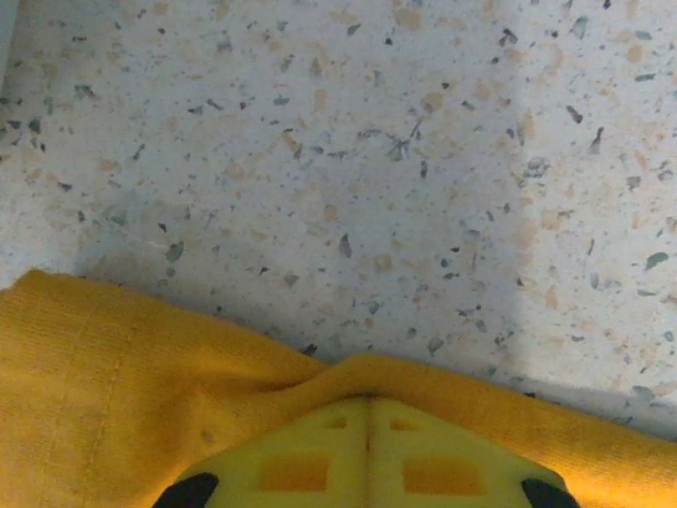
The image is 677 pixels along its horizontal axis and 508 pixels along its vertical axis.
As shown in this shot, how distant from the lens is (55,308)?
0.291ft

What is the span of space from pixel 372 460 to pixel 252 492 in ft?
0.055

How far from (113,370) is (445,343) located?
0.061 metres

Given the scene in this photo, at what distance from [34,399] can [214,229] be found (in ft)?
0.145

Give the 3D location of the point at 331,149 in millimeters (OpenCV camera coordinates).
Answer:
(-1, -20, 91)

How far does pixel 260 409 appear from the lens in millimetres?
90

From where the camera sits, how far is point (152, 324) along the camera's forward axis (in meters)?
0.089

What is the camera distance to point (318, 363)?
92mm

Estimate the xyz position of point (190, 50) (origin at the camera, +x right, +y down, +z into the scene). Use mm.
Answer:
(-28, -39, 93)

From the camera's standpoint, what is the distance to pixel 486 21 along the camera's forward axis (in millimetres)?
86

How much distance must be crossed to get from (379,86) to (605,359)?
6.7cm

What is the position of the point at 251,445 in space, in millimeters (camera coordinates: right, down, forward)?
(-13, 28, 72)

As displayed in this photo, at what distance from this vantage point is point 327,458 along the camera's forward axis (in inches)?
2.76

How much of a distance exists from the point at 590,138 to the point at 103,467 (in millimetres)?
108

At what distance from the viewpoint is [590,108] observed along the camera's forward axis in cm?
8.6

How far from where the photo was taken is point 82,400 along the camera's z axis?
0.088 meters

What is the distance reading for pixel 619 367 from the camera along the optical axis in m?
0.089

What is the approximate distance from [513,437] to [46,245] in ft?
0.324
